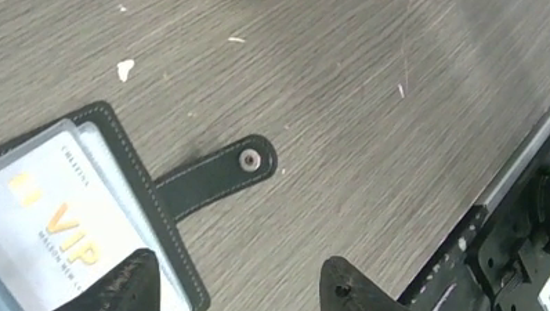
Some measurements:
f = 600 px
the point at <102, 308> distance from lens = 101 millimeters
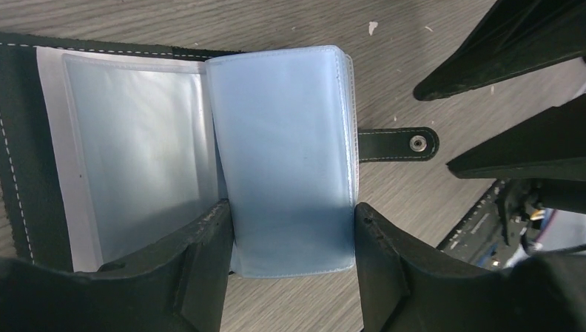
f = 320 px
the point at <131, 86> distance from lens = 114 millimeters
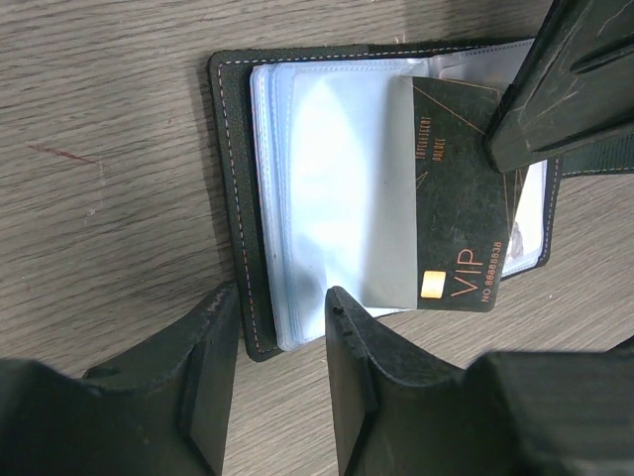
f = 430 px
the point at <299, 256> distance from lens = 146 millimeters
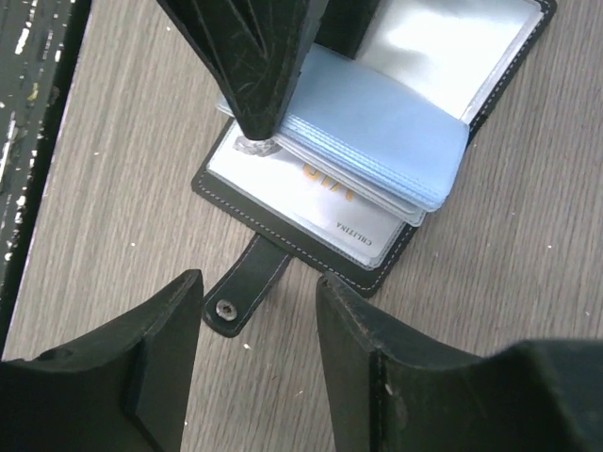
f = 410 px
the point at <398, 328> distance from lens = 94 millimeters
